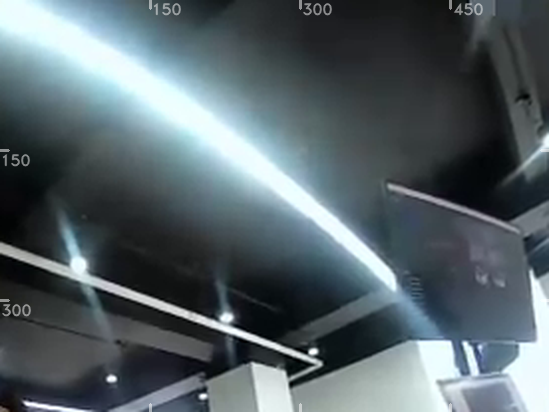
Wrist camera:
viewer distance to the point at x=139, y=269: 320 cm
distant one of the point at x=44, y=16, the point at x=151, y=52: The point at x=151, y=52
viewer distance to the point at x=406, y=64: 242 cm
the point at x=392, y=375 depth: 446 cm
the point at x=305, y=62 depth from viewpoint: 229 cm
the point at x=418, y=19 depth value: 220 cm
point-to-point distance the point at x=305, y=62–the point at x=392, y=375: 365 cm
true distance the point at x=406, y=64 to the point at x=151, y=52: 147 cm
